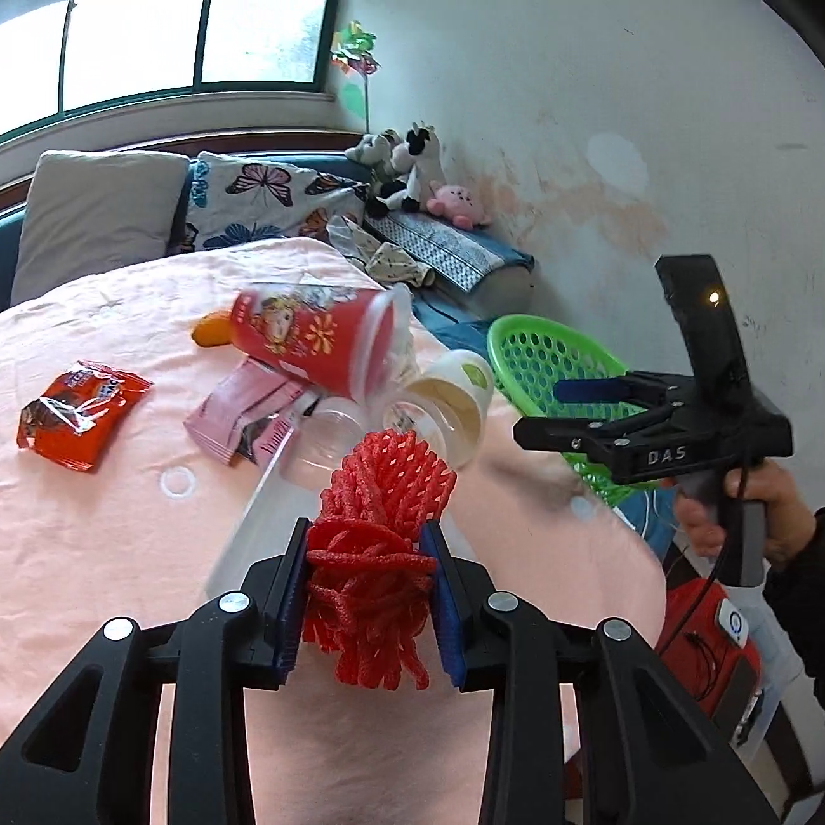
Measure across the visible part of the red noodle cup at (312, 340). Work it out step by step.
Physical span ≈ 6.4 cm
Opposite edges: (309, 381), (317, 285)
Apparent span = √((317 − 309)² + (381 − 285)²) = 96 px
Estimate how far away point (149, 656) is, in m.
0.062
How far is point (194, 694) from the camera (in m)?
0.049
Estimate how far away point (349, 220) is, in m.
1.115
